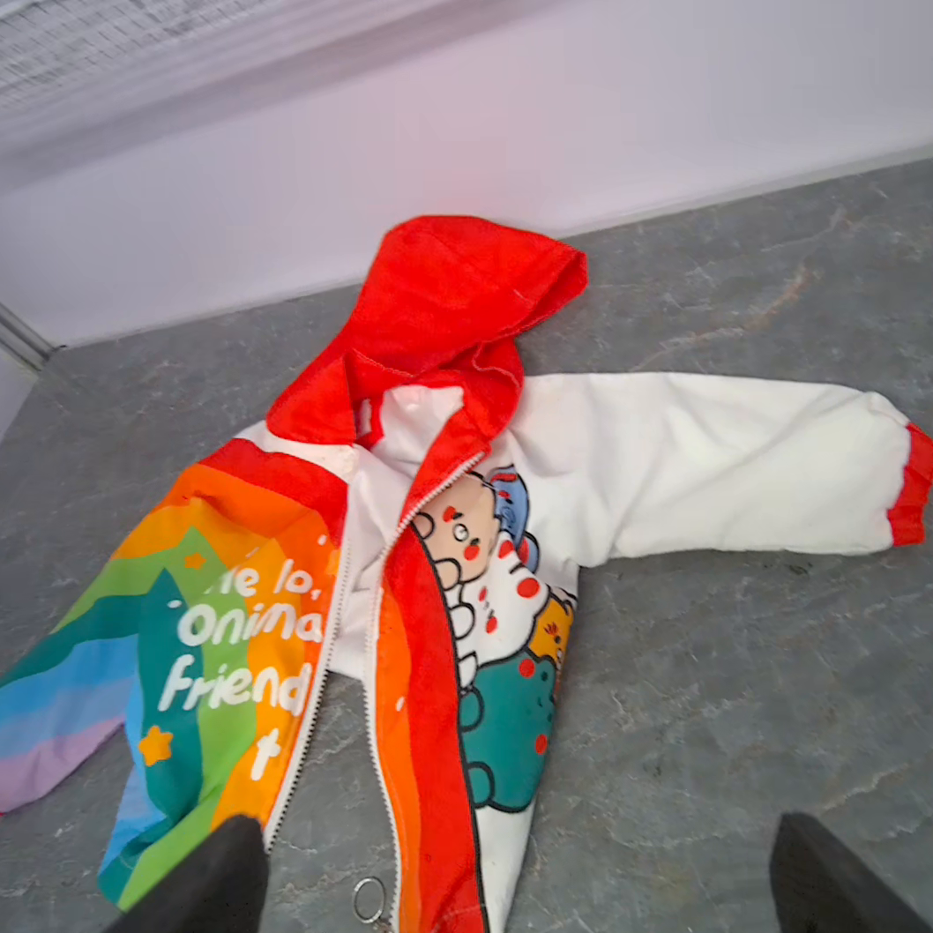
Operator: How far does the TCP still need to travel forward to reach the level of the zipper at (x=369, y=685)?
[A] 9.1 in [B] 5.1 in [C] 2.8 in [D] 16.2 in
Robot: [A]
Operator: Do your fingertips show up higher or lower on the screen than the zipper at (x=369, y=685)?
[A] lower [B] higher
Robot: [A]
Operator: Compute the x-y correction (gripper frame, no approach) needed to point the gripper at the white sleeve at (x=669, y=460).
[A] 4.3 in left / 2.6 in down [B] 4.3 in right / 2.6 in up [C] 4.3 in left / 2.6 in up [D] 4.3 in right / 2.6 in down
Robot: [D]
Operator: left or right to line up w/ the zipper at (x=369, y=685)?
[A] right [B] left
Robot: [B]
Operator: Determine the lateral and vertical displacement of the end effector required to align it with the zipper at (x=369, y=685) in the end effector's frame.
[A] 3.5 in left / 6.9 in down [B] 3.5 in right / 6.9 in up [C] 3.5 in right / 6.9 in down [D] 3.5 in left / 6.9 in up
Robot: [A]
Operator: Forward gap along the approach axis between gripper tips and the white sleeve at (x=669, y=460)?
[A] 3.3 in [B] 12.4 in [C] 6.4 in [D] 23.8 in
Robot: [B]
